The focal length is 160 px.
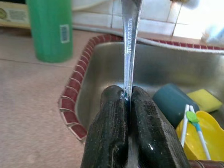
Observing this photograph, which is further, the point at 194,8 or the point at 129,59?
the point at 194,8

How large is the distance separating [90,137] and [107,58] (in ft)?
1.084

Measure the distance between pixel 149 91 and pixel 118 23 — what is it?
0.219 m

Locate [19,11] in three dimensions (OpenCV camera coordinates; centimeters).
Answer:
(-16.4, -13.0, 27.2)

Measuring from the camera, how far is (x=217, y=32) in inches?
15.73

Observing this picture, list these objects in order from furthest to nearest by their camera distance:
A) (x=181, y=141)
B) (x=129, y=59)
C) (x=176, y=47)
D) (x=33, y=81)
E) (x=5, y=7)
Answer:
(x=176, y=47), (x=5, y=7), (x=181, y=141), (x=33, y=81), (x=129, y=59)

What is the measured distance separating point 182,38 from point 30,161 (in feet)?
1.556

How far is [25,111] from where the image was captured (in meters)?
0.151

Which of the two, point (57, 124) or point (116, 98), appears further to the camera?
point (57, 124)

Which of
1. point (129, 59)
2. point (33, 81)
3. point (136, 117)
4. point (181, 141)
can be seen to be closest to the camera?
point (136, 117)

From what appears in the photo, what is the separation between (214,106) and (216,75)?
8.8 cm

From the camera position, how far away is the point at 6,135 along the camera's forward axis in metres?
0.128

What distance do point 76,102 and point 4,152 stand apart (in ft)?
0.272

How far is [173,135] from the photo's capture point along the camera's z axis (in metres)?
0.060

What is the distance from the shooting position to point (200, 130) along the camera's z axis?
0.260 meters

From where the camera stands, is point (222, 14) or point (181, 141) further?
point (222, 14)

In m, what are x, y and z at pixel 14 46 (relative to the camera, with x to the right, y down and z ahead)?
(-0.172, -0.067, 0.272)

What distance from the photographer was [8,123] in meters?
0.138

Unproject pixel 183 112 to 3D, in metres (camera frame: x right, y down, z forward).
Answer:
(0.147, 0.059, 0.318)

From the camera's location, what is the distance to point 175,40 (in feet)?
1.410

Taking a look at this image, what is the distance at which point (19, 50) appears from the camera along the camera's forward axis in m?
0.260

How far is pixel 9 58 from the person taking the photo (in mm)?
235

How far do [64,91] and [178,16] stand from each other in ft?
1.335
